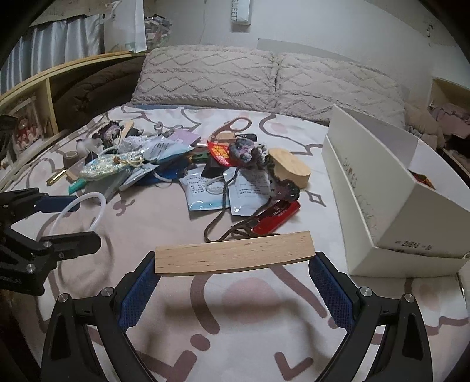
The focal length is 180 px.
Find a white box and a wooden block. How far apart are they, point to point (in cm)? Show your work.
White box: at (363, 182), depth ≈ 16.4 cm
Wooden block: at (279, 249), depth ≈ 10.1 cm
Offset in the image plane ≈ 12.4 cm
Depth offset = 16.4 − 10.1 = 6.3 cm
Straight-line distance = √(offset in the image plane² + depth offset²) = √(12.4² + 6.3²) = 13.9 cm
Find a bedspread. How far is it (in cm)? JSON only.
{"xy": [260, 325], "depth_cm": 11.2}
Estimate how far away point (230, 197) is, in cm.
20.9
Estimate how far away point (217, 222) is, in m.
0.194
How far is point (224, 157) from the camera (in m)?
0.265
